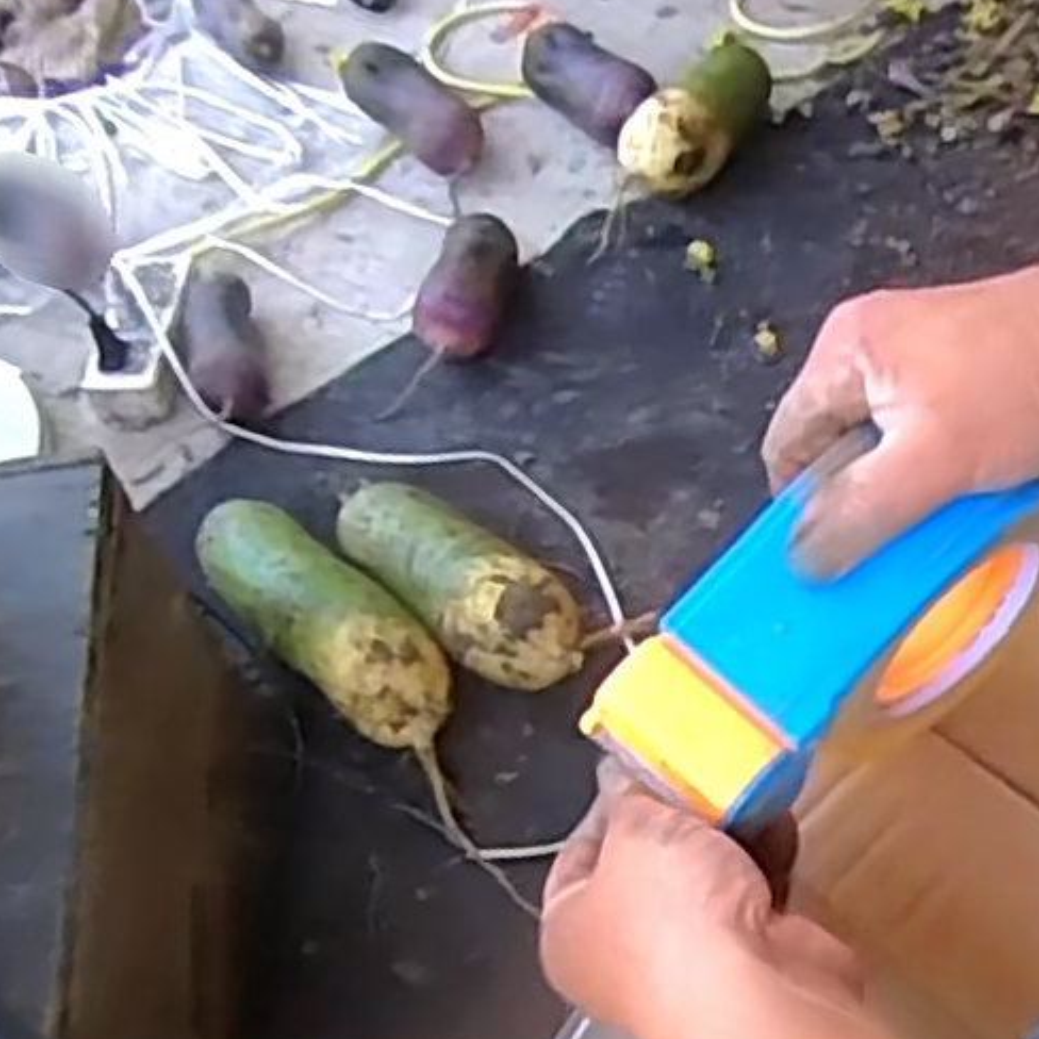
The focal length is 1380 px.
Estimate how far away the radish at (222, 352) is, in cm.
104.8
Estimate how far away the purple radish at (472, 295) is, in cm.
106.9
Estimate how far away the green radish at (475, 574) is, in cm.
89.3
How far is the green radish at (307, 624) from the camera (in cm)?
88.2
